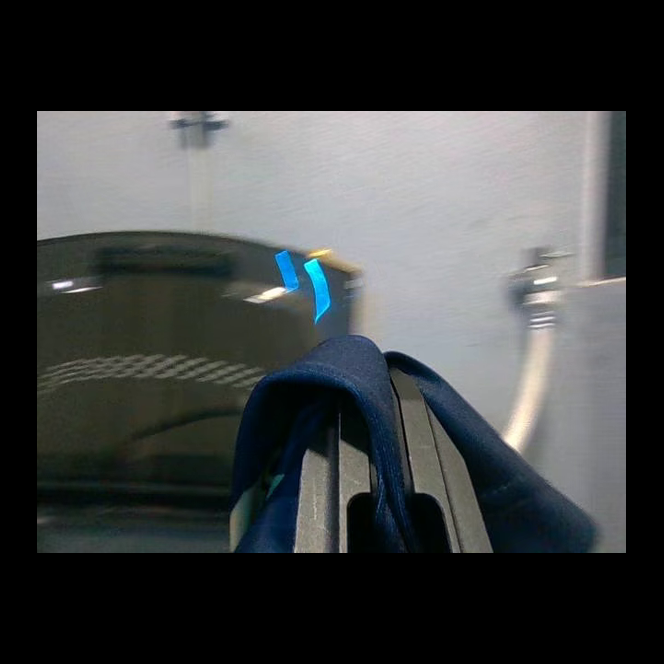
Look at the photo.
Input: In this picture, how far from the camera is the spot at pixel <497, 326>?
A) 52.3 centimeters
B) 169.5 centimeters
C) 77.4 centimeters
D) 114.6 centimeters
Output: A
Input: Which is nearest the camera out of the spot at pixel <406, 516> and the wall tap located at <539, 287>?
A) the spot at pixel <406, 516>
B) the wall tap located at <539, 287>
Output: A
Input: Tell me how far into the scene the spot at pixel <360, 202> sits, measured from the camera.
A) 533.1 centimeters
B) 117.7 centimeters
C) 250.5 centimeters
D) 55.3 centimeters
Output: D
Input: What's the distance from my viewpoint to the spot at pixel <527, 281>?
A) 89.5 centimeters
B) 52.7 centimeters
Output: B
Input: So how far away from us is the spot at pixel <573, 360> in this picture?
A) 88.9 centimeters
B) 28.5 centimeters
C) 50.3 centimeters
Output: C
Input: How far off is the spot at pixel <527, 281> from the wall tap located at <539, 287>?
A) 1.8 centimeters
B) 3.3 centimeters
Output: A
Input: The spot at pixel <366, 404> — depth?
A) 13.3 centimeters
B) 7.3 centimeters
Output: B
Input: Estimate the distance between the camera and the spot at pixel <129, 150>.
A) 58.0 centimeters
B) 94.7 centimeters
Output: A
